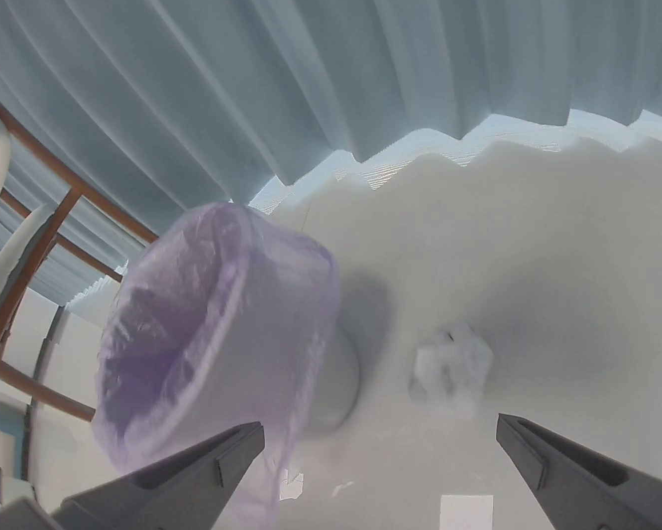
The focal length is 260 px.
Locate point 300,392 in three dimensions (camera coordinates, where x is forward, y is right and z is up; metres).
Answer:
(0.173, -0.024, -0.090)

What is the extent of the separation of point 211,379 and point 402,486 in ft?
0.832

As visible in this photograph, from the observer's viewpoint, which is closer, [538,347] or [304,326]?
[304,326]

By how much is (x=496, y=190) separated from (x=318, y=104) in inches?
16.74

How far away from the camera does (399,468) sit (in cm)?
23.7

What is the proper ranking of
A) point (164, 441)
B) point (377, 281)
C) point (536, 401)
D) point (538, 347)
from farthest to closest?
point (377, 281), point (538, 347), point (536, 401), point (164, 441)

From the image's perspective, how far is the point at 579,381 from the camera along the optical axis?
0.610ft

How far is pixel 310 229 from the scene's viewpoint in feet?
1.909

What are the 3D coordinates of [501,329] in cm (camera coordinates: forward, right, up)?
(27.1, 21.3, -7.7)

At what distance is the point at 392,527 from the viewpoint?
19.7cm

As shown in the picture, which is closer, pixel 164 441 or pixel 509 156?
pixel 164 441

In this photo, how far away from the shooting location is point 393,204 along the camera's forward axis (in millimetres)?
502

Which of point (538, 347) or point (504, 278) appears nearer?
point (538, 347)

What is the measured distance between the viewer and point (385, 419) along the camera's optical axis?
0.921 feet

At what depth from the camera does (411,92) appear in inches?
19.33

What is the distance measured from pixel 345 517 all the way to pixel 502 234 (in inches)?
18.13

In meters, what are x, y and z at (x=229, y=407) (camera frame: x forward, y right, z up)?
(0.139, -0.064, -0.082)

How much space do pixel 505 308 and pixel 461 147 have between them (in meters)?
0.407

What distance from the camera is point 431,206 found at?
0.450 m

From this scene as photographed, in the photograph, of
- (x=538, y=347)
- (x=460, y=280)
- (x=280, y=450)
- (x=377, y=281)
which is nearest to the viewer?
(x=280, y=450)

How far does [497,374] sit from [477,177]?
0.372m

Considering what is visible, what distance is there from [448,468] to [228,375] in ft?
0.841

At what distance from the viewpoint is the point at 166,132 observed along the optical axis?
639 mm
